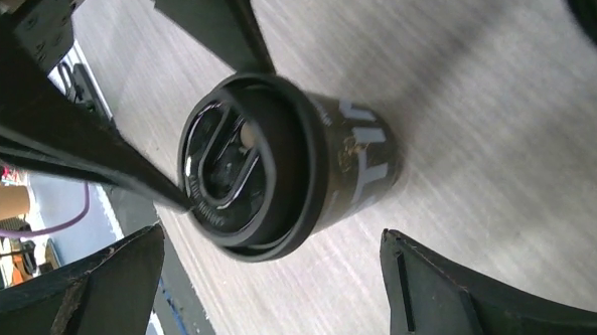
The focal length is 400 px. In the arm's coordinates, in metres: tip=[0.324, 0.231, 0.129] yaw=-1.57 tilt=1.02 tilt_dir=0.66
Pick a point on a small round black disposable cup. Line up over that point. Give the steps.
Small round black disposable cup: at (318, 157)
Spot straight below the gripper: (302, 229)
Offset right in the image ≈ 0.004 m
Offset up in the image ≈ 0.029 m
Image right, in the arm's axes = (cos(yaw), sin(yaw)) = (cos(-1.57), sin(-1.57)) = (0.001, -1.000)
Image up, in the arm's axes = (-sin(yaw), cos(yaw)) = (1.000, 0.001)
Move = offset right × image right + offset up × image up = 0.004 × (0.001, -1.000) + 0.029 × (1.000, 0.001) = (0.029, -0.004) m
Target = tip + move = (0.324, 0.231) + (0.029, -0.004) = (0.353, 0.227) m
Distance to move = √(0.029² + (-0.004)²) = 0.029 m
Lined up before the move (within 0.02 m)? 0.029 ≥ 0.02, so no
